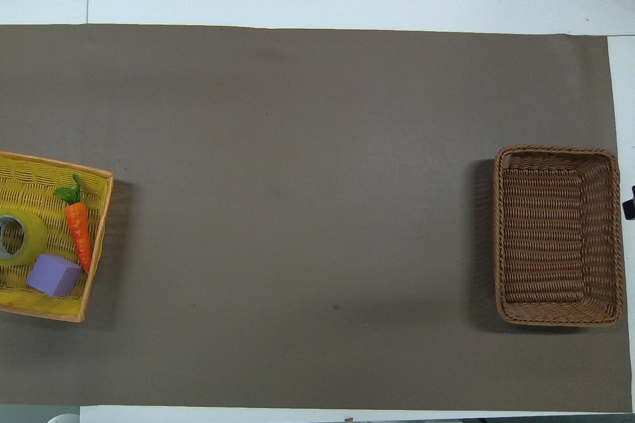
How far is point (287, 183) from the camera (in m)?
0.857
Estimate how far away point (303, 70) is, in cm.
87.9
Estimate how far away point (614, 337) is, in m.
0.833
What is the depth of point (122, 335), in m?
0.831
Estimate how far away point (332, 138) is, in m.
0.869
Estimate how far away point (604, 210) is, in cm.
80.8
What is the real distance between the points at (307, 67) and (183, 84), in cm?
26.8
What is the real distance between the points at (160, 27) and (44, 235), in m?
0.500
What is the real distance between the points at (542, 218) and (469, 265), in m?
0.179
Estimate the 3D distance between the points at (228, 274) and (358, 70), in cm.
51.2
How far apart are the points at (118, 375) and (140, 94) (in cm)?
58.2
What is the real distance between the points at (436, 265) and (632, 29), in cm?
67.2
